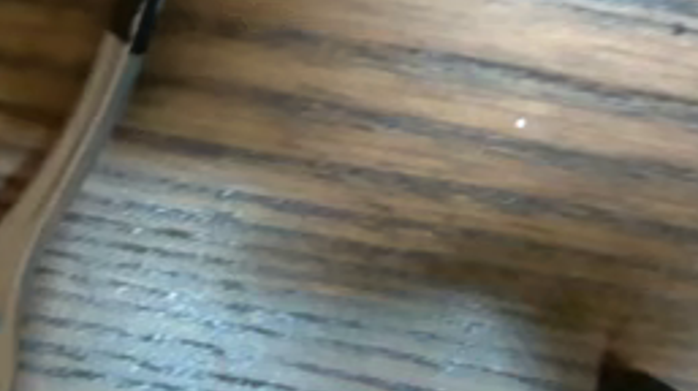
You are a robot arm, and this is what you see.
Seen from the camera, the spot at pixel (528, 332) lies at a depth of 0.098 m.
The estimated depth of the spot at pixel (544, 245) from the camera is 0.093 m.
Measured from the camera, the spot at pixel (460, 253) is 0.094 m away.
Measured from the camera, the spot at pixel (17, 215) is 0.089 m away.
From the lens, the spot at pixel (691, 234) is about 0.094 m away.
